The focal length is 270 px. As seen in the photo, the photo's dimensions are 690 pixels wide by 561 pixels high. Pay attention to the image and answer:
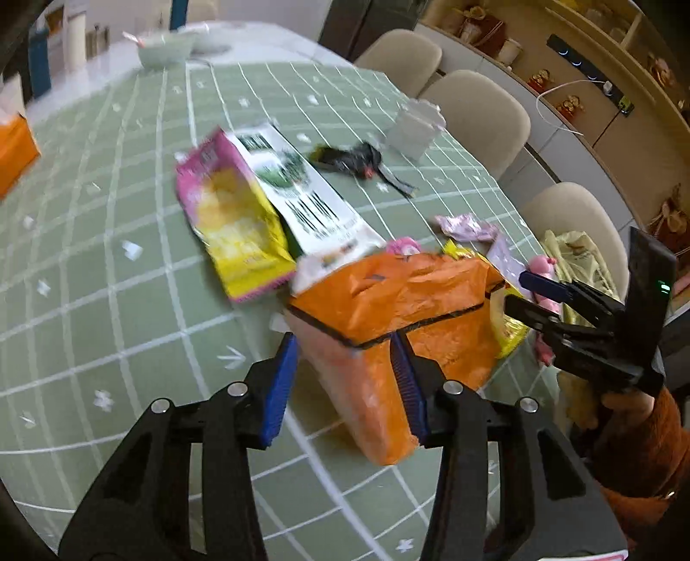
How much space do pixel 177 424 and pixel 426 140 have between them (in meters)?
0.348

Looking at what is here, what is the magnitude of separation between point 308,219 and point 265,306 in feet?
0.215

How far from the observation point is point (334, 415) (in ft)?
0.485

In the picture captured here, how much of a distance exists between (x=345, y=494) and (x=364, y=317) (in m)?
0.117

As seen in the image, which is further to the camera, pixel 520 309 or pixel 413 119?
pixel 413 119

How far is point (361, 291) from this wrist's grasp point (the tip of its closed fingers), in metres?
0.029

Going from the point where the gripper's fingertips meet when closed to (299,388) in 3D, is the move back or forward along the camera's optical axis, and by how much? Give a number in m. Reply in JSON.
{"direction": "forward", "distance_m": 0.020}

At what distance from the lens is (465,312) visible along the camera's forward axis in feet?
0.517

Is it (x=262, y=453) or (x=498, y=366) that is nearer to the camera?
(x=262, y=453)

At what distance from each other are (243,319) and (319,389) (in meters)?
0.065

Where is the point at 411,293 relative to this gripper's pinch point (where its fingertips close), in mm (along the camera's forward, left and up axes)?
(10, -38, 25)

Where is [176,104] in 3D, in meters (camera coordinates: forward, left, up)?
(0.242, 0.217, 0.223)

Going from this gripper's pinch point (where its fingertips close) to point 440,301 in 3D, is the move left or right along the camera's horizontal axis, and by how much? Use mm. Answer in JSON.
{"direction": "right", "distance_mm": 58}

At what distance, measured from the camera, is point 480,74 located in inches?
25.56

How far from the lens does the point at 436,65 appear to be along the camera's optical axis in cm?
79.8

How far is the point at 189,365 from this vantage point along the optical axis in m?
0.135

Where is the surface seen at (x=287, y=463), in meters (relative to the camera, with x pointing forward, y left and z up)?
(0.124, 0.032, -0.111)

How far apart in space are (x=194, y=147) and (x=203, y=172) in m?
0.080

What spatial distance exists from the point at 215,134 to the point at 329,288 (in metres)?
0.150

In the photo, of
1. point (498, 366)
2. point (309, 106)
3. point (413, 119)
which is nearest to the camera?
point (498, 366)

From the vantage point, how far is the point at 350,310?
12.7 centimetres

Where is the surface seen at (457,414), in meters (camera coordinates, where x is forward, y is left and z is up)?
(0.063, -0.033, -0.040)

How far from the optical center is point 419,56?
82.2 cm

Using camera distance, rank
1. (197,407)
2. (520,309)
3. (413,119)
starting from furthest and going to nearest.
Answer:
1. (413,119)
2. (520,309)
3. (197,407)

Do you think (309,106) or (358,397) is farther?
(309,106)

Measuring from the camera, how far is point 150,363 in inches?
4.95

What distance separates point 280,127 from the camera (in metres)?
0.266
